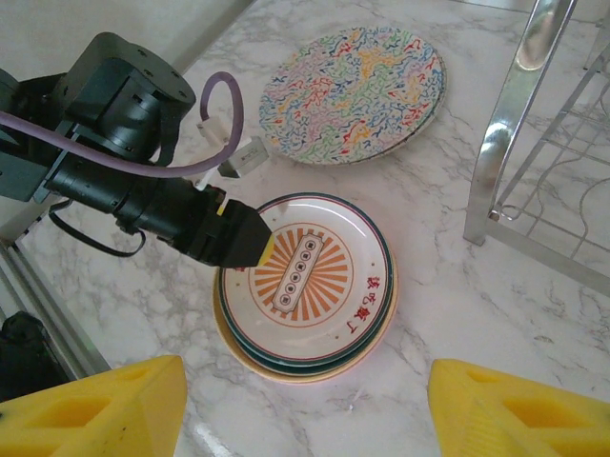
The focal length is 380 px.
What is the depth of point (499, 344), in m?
0.339
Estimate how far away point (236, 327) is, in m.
0.382
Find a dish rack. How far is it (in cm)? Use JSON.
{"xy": [543, 214], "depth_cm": 38.0}
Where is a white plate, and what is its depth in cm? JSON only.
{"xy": [306, 307], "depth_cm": 38.7}
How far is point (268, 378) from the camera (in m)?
0.390
